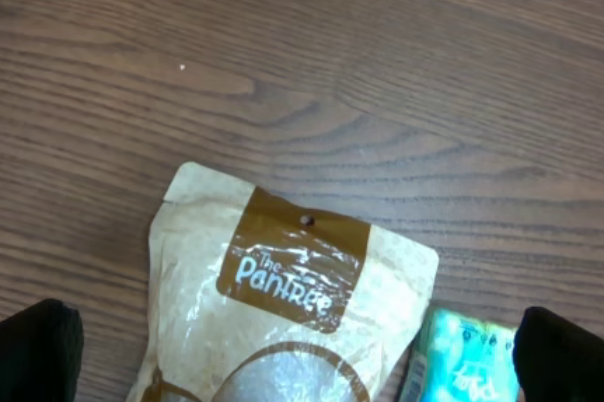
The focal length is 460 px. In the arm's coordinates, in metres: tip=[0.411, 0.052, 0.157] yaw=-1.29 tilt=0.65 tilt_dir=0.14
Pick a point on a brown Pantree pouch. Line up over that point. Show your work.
Brown Pantree pouch: pixel (290, 289)
Where the gripper would land: (264, 282)
Offset right in the image ≈ 0.013 m
Offset up in the image ≈ -0.004 m
Image right, in the arm's axes = (cos(yaw), sin(yaw)) = (cos(-1.29), sin(-1.29)) = (0.277, -0.961)
Image up, in the arm's axes = (-sin(yaw), cos(yaw)) = (0.961, 0.277)
Move = offset right × image right + offset up × image up = 0.013 × (0.277, -0.961) + (-0.004) × (0.961, 0.277) = (0.000, -0.014) m
Target = tip + move = (0.411, 0.052) + (0.000, -0.014) = (0.411, 0.038) m
Distance to move = √(0.000² + (-0.014)²) = 0.014 m
Already lined up (within 0.02 m)? 0.014 < 0.02, so yes
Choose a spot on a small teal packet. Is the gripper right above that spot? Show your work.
Small teal packet: pixel (463, 384)
Where the gripper would land: (264, 282)
Offset right in the image ≈ 0.102 m
Offset up in the image ≈ -0.051 m
Image right, in the arm's axes = (cos(yaw), sin(yaw)) = (cos(-1.29), sin(-1.29)) = (0.277, -0.961)
Image up, in the arm's axes = (-sin(yaw), cos(yaw)) = (0.961, 0.277)
Move = offset right × image right + offset up × image up = 0.102 × (0.277, -0.961) + (-0.051) × (0.961, 0.277) = (-0.021, -0.112) m
Target = tip + move = (0.411, 0.052) + (-0.021, -0.112) = (0.390, -0.060) m
Distance to move = √((-0.021)² + (-0.112)²) = 0.114 m
Lined up (within 0.02 m)? 0.114 ≥ 0.02, so no
